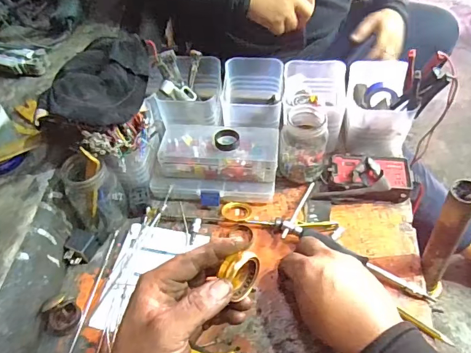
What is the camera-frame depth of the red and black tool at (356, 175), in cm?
57.1
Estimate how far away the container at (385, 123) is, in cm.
61.4
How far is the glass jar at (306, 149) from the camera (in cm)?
57.2
